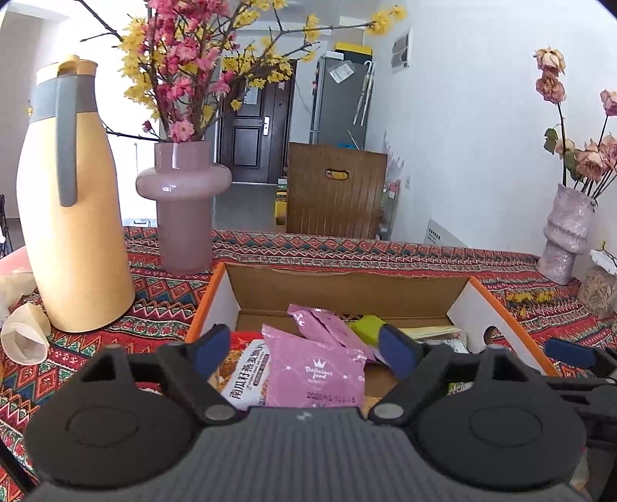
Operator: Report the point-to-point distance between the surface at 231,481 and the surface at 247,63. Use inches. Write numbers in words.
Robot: Eighteen inches.
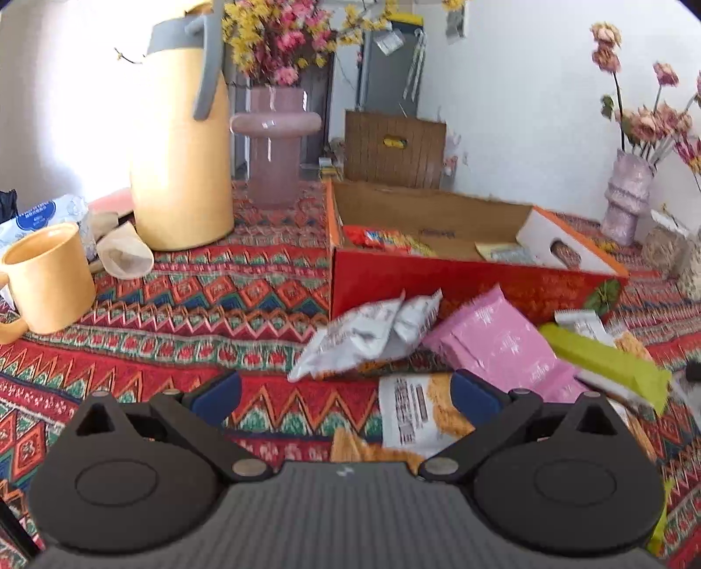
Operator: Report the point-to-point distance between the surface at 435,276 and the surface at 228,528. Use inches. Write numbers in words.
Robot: Nine inches.
